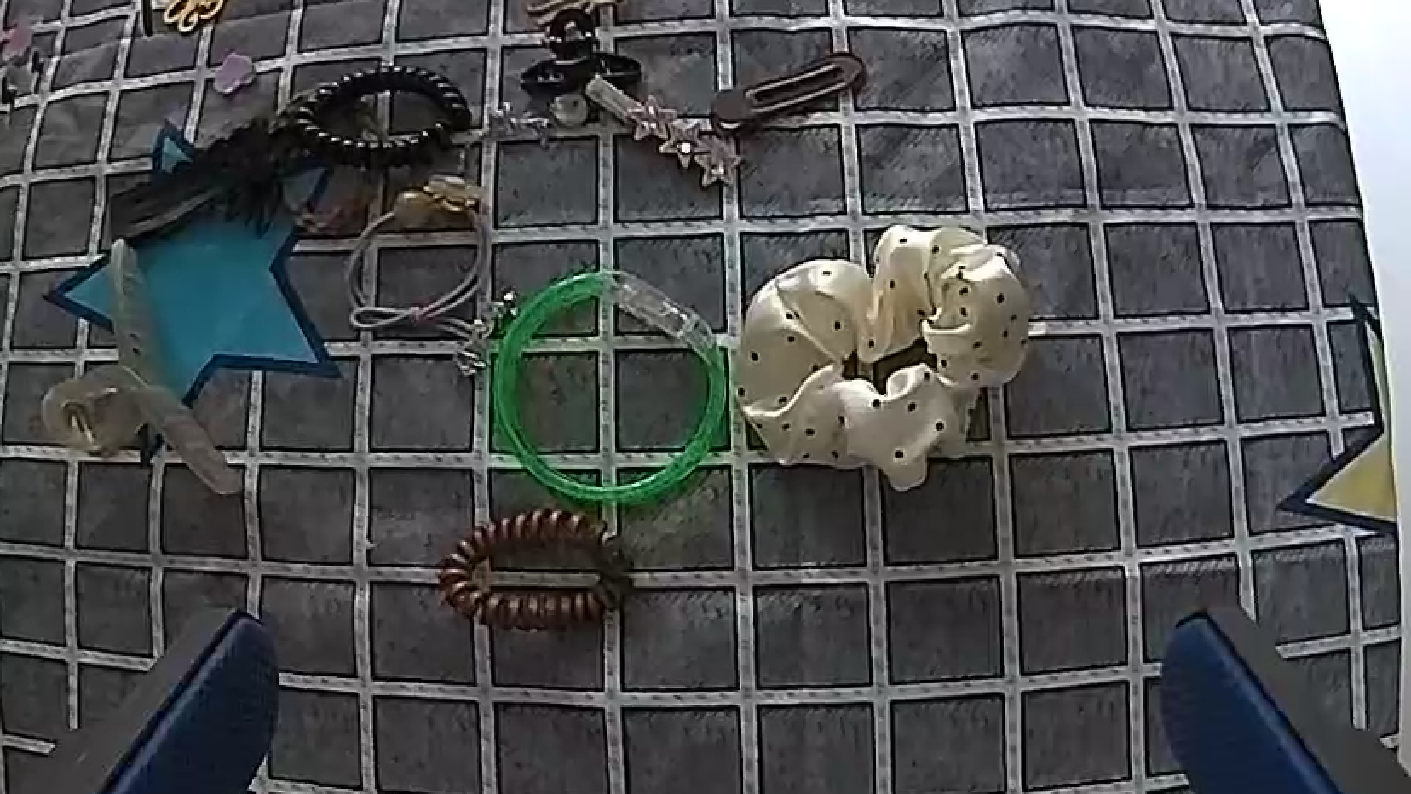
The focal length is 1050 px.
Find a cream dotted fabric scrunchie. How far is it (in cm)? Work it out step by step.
Location: (890, 350)
Opposite edges: (743, 317), (1012, 376)
Size in pixels = √((1012 − 743)² + (376 − 317)²) = 275 px
True size ≈ 8.6 cm
Distance = focal length × true size ÷ size in pixels = 1050 × 8.6 ÷ 275 = 32.8 cm
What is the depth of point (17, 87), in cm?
39.6
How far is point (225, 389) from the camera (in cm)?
35.5
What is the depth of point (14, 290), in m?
0.370
